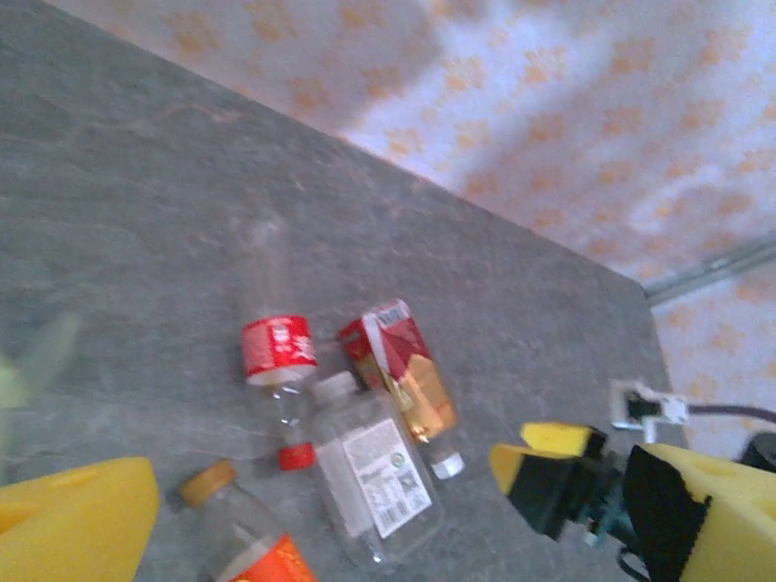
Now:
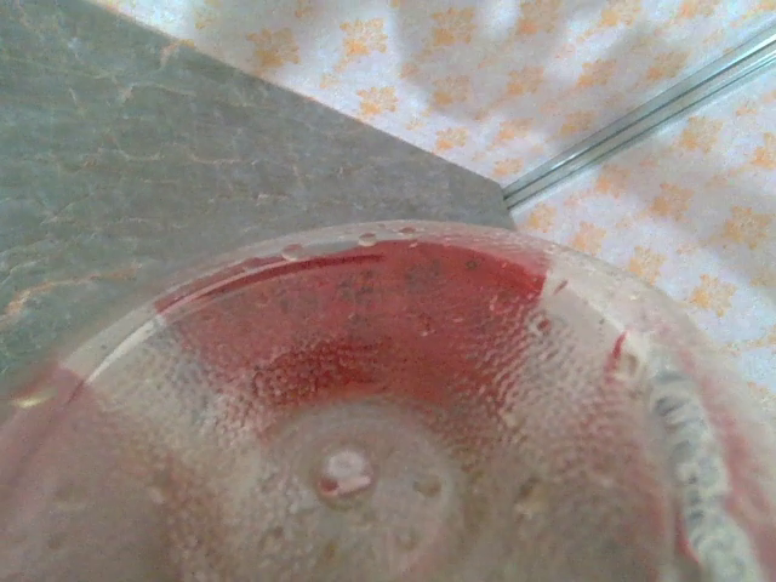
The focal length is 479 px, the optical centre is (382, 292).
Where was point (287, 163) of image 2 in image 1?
[484, 260]
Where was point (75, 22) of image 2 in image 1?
[374, 171]
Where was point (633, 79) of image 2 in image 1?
[773, 209]
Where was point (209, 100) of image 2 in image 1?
[439, 216]
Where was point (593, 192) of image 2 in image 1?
[733, 298]
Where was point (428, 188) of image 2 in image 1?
[582, 284]
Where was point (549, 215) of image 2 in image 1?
[689, 315]
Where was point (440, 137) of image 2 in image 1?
[594, 245]
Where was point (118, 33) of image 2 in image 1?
[393, 175]
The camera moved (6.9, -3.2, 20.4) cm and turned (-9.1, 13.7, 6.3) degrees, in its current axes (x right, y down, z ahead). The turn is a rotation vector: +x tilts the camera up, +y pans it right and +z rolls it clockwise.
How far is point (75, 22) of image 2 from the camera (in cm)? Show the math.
In image 1: (374, 171)
Lens distortion: small
Without the rotation = (374, 171) rotated by (9.1, -13.7, -6.3) degrees = (234, 88)
Parallax in x = 234 − 75 = 159 px
Pixels from centre = 234 − 382 = -148 px
Depth = (focal length × move right − pixels from centre × move ahead) / parallax = (479 × 6.9 − (-148) × 20.4) / 159 = (3305.1 − (-3019.2)) / 159 = 6324.3 / 159 = 39.8 cm
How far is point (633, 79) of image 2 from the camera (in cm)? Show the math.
In image 1: (773, 209)
Lens distortion: small
Without the rotation = (773, 209) rotated by (9.1, -13.7, -6.3) degrees = (609, 113)
Parallax in y = 113 − 79 = 34 px
Pixels from centre = 113 − 292 = -179 px
Depth = (focal length × move down − pixels from centre × move ahead) / parallax = (479 × (-3.2) − (-179) × 20.4) / 34 = (-1532.8 − (-3651.6)) / 34 = 2118.8 / 34 = 62.3 cm
